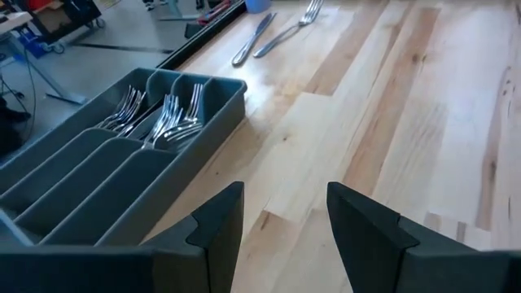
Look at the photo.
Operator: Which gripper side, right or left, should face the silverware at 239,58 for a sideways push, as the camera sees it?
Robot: left
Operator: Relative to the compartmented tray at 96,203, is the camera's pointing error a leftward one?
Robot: no
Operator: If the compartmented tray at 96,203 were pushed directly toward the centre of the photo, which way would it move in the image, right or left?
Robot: right
